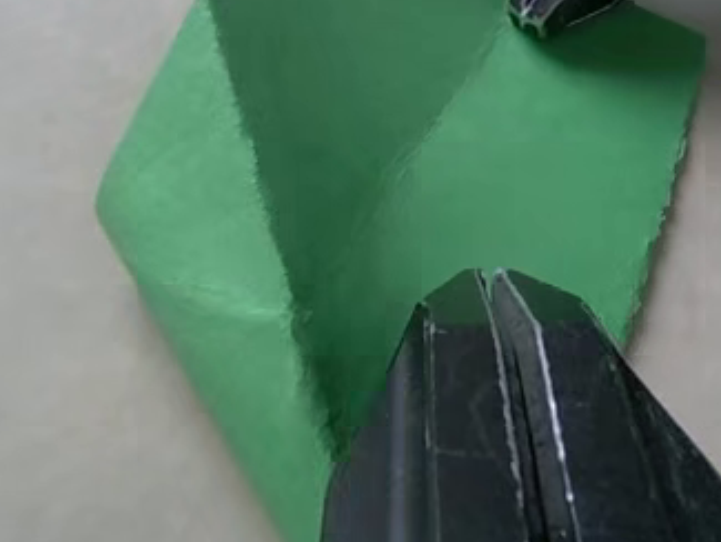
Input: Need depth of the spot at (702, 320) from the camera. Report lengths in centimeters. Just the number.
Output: 12.3
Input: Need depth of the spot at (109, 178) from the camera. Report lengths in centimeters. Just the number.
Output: 11.3
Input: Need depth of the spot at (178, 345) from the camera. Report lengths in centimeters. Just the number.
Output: 10.1
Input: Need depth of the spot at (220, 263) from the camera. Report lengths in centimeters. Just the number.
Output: 10.2
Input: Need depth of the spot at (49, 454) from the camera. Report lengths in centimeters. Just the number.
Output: 9.6
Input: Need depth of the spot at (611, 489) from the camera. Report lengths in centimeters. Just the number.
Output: 6.0
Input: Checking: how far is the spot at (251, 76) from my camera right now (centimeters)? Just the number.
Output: 11.9
